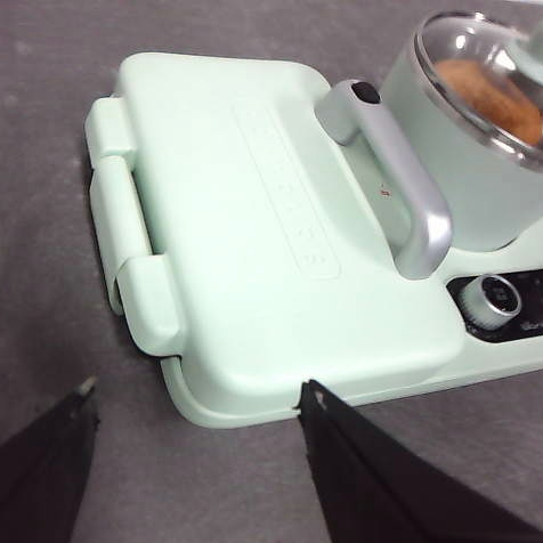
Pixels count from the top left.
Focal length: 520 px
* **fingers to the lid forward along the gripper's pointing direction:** 0.291 m.
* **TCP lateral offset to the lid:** Right 0.206 m.
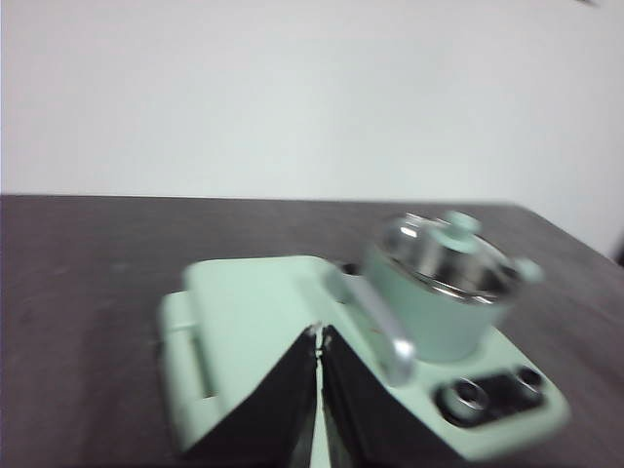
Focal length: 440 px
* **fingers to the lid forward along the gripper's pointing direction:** 0.328 m.
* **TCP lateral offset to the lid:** Right 0.130 m.
